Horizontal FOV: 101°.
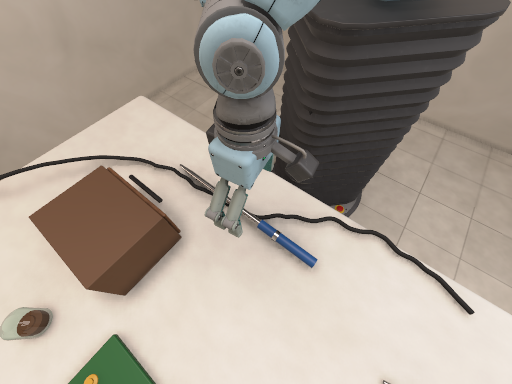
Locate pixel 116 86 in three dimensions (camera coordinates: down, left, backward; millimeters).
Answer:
(-836, 1105, -1676)

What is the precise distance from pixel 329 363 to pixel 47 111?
80.22 inches

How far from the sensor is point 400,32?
1.357 feet

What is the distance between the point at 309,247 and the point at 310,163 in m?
0.285

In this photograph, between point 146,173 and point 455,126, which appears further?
point 455,126

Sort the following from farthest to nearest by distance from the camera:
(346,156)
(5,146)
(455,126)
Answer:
(455,126), (5,146), (346,156)

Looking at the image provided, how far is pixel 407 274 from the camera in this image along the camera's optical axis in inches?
16.78

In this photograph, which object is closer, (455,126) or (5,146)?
(5,146)

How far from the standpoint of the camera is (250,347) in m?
0.370

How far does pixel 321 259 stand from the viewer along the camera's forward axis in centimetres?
44.4

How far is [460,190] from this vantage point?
1.382 meters

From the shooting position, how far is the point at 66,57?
1359 millimetres

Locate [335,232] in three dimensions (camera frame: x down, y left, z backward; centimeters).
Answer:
(9.1, -17.8, -47.4)

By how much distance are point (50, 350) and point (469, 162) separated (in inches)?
88.11

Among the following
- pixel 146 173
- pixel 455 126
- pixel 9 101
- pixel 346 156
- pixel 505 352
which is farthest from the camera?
pixel 455 126

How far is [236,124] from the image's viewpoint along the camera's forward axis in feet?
0.626

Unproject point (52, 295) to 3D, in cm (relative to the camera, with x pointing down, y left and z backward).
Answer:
(20.5, 40.3, -41.9)

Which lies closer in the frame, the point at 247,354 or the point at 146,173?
the point at 247,354

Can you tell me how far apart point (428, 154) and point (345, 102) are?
4.677 feet

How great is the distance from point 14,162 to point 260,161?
6.630 feet

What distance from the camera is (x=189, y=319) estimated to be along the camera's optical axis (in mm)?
393

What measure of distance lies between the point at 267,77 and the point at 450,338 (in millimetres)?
524

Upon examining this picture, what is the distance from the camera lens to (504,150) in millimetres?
1534
